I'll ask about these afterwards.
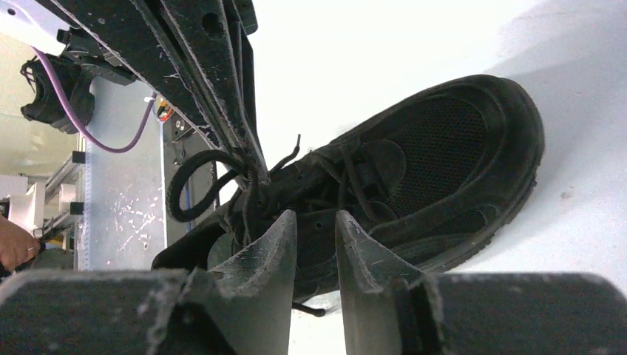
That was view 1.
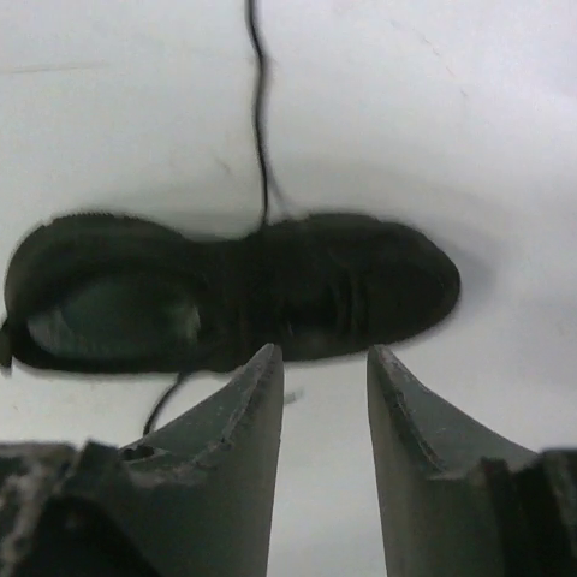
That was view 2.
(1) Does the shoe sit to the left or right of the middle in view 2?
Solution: left
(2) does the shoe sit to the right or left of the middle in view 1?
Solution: right
